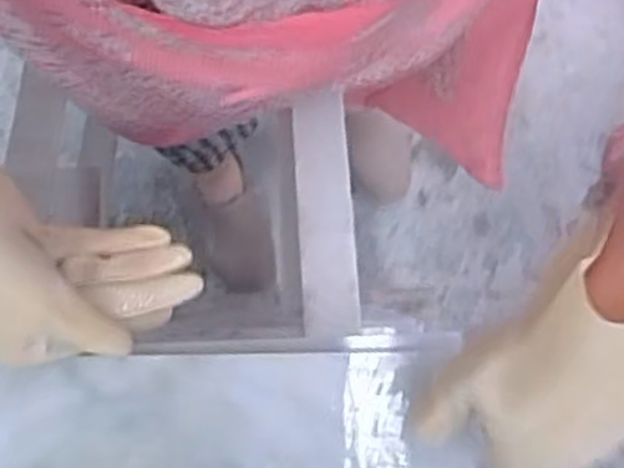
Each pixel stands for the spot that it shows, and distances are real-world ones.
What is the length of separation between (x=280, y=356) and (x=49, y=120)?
0.312m

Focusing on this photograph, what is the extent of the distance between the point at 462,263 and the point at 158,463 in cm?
77.5

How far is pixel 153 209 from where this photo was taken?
1.128 m

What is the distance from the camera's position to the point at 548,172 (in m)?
1.190

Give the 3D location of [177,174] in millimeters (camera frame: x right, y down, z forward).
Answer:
(-176, -78, 1133)

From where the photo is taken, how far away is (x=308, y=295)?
1.858 ft

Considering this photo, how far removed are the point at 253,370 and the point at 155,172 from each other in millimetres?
714

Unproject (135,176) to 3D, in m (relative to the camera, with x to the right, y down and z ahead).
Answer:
(-0.228, -0.075, 1.114)

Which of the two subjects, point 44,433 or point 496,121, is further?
point 496,121

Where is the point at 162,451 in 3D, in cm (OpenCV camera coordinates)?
(-7.5, 10.8, 44.0)

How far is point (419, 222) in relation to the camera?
1.166m

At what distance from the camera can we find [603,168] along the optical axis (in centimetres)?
117.7

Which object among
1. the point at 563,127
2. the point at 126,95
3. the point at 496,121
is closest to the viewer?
the point at 126,95

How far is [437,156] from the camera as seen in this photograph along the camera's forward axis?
1.178 metres

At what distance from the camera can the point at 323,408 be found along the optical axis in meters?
0.444

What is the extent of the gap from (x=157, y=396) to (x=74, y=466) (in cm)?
5.2

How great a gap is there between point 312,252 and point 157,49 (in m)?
0.193

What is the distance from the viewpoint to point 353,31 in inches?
16.13

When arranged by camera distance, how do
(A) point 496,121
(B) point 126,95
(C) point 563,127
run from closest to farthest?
(B) point 126,95 < (A) point 496,121 < (C) point 563,127

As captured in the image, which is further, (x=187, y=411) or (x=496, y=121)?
(x=496, y=121)

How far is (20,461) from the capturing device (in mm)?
430

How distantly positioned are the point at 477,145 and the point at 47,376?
1.127ft

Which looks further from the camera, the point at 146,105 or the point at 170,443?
the point at 146,105
